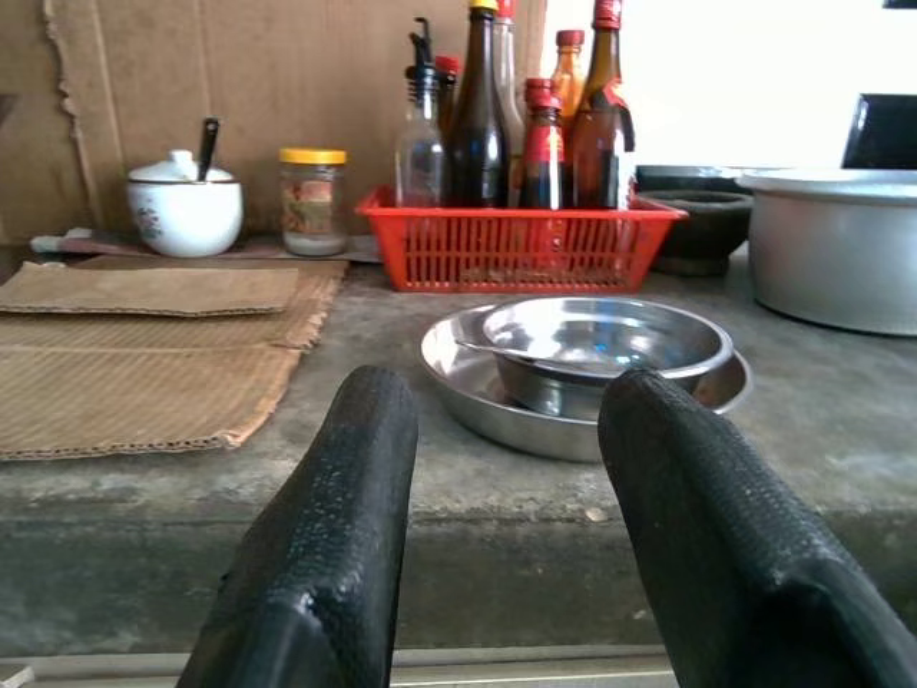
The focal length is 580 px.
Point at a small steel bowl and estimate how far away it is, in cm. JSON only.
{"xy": [596, 337], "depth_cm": 37.6}
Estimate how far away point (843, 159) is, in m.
0.767
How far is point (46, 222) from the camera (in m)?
0.722
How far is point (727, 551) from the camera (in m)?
0.061
